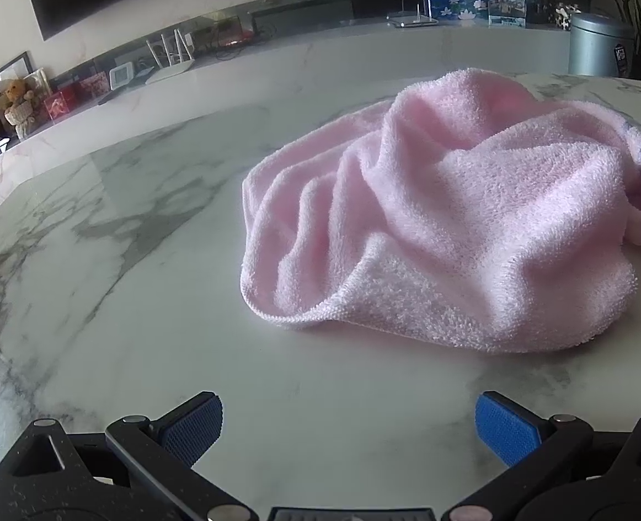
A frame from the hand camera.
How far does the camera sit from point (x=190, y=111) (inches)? approximately 54.4 in
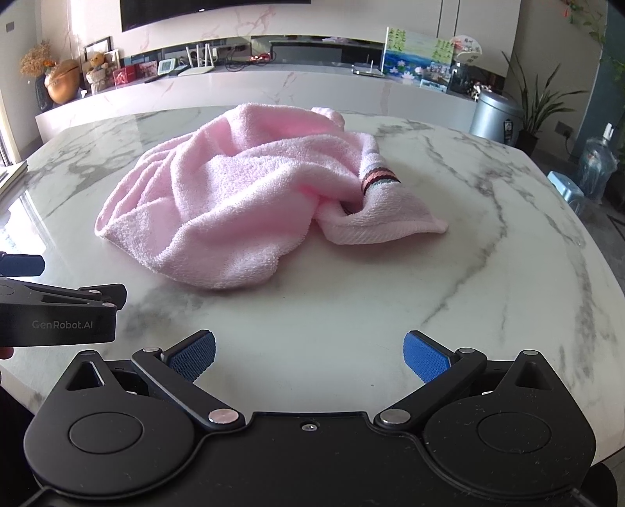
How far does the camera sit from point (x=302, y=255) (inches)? approximately 8.8 in
